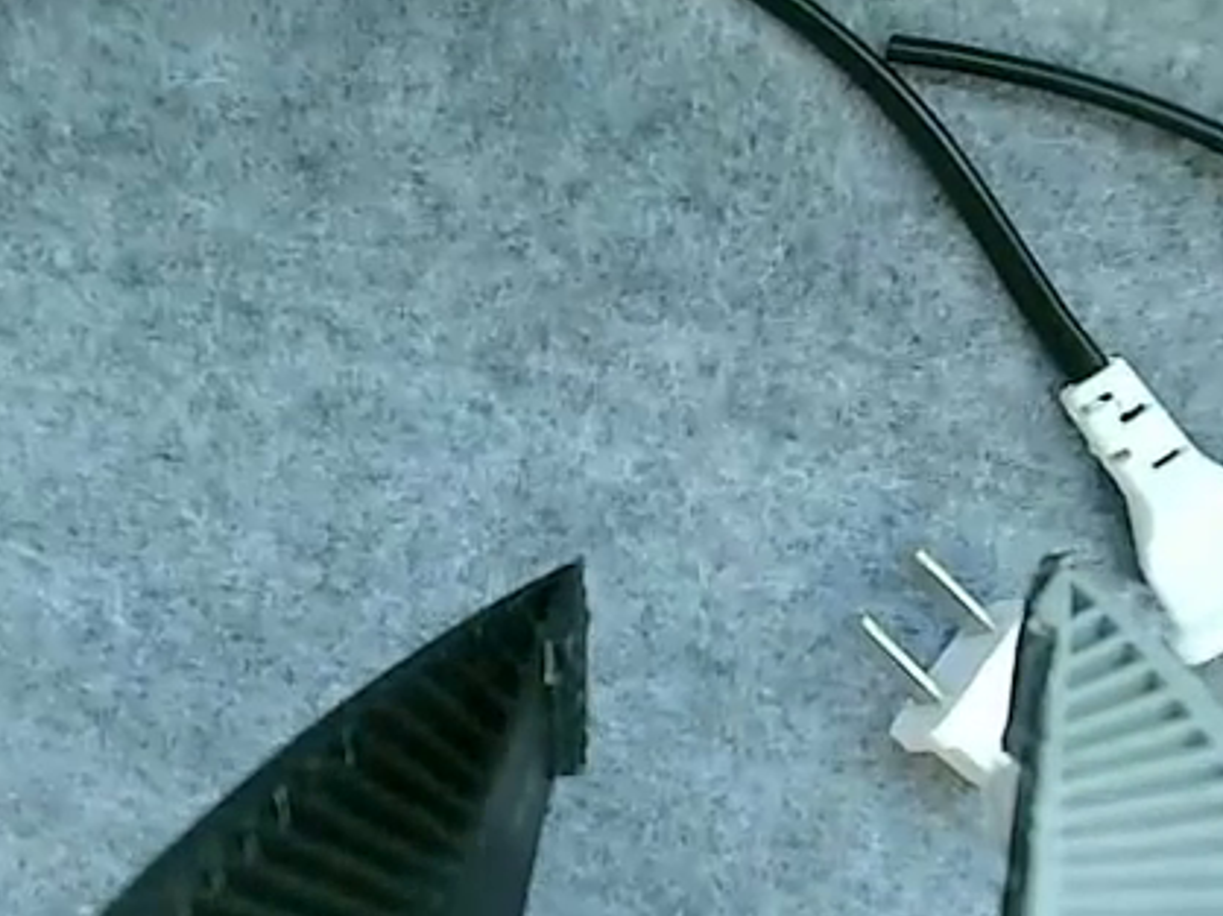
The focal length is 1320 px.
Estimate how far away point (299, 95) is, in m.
0.181
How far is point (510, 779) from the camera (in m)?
0.106
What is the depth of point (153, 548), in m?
0.196
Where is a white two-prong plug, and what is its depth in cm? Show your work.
Position in the image: (952, 718)
Edges: (901, 746), (986, 606)
Apparent size = √((986 − 901)² + (746 − 606)²) = 164 px
Actual size ≈ 2.3 cm
Depth = focal length × actual size ÷ apparent size = 1320 × 2.3 ÷ 164 = 18.5 cm
